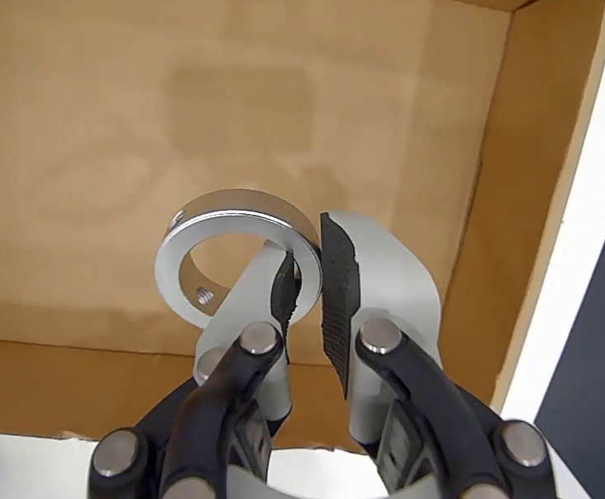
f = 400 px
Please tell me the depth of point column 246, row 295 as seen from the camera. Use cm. 10.6 cm
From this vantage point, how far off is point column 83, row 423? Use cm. 17.8 cm
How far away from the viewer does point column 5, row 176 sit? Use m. 0.200 m
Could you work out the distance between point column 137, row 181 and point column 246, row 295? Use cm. 12.6 cm
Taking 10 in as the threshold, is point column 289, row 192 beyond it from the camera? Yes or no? no
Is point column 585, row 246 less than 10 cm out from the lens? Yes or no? no
